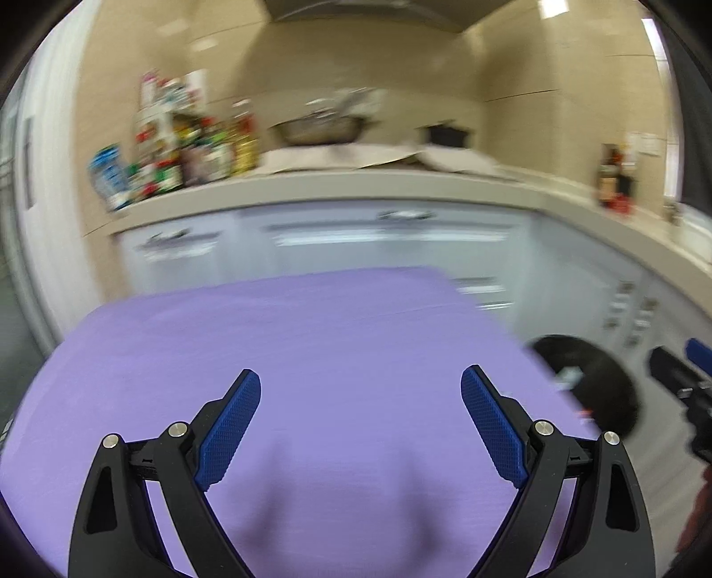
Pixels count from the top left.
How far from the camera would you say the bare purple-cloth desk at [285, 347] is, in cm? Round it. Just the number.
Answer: 32
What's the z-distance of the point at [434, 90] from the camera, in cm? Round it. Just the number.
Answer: 91
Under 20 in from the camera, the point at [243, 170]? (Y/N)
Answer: N
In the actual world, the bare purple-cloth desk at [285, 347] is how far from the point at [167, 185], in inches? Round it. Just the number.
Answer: 23
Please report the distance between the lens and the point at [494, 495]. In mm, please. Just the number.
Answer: 155
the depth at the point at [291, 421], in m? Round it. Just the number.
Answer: 0.23
